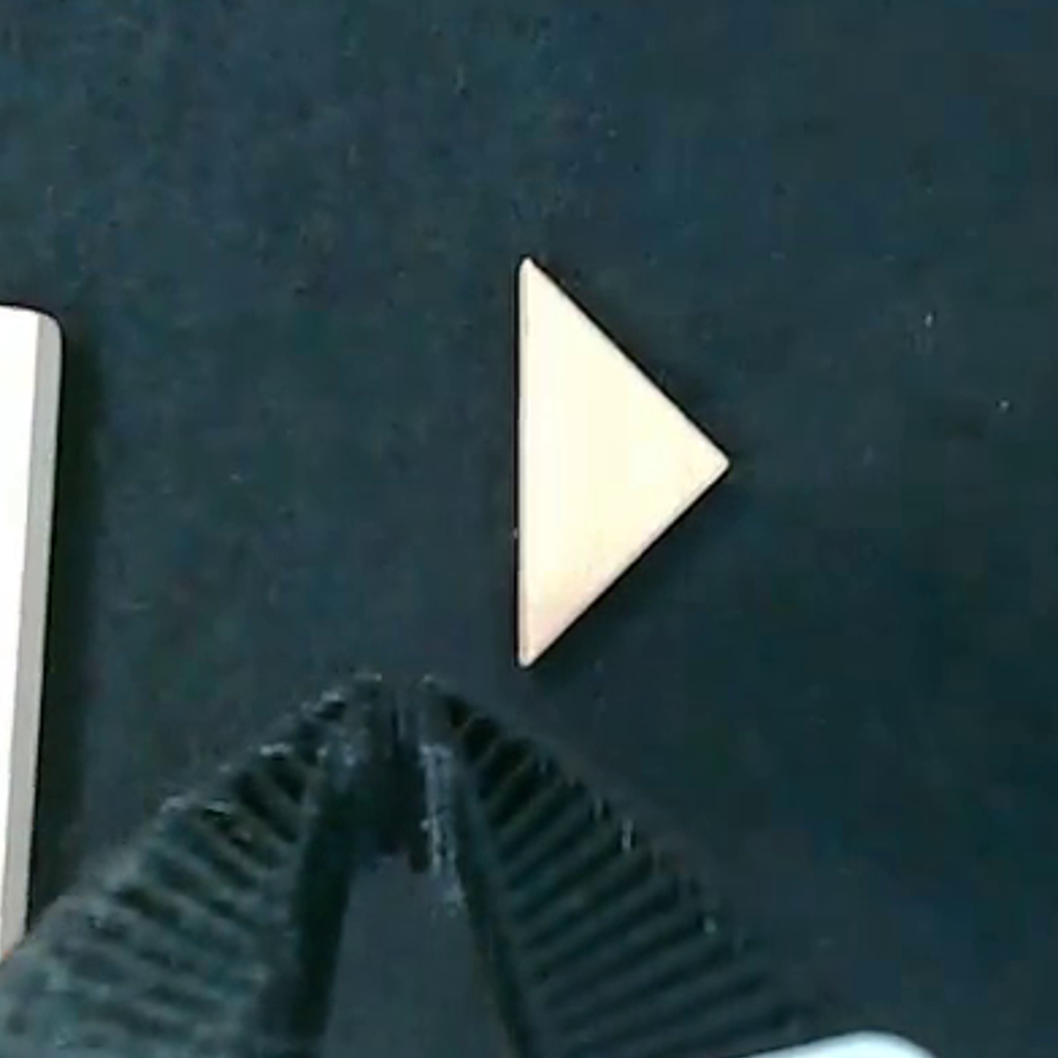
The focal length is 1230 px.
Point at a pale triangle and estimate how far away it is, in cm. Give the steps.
Location: (596, 466)
Edges: (518, 462), (729, 462)
Size in the image = 729 − 518 = 211 px
Physical size ≈ 2.6 cm
Distance from the camera = focal length × physical size ÷ size in the image = 1230 × 2.6 ÷ 211 = 15.2 cm
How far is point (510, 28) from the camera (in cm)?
15.7
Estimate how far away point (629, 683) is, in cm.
15.9
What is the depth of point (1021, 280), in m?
0.16
